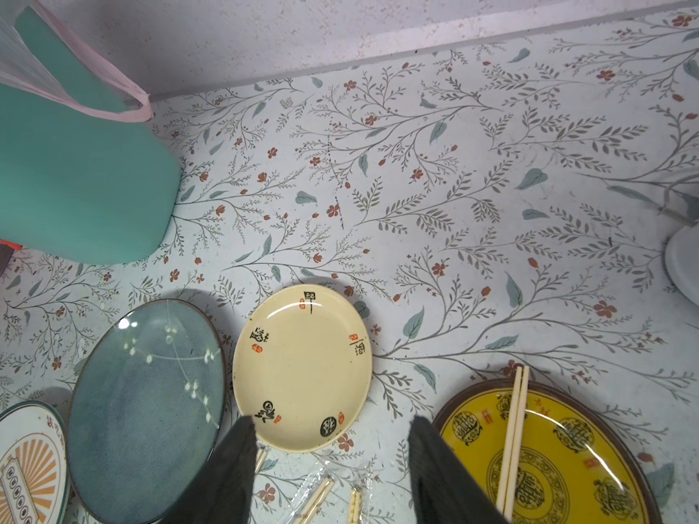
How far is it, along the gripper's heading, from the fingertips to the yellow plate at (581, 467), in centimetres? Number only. 7.9
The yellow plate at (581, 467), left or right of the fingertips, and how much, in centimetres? 18.7 right
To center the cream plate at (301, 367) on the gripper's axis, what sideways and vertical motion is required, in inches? 1.4 left, 5.8 down
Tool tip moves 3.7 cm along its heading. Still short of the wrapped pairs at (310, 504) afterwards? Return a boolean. true
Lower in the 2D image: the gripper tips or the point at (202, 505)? the point at (202, 505)
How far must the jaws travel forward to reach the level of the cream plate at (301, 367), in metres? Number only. 0.178
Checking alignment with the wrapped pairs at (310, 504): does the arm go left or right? left
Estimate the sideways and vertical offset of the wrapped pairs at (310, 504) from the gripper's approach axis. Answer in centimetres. 2.1 left, 21.8 down
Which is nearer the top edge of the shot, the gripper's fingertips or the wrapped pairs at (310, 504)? the gripper's fingertips
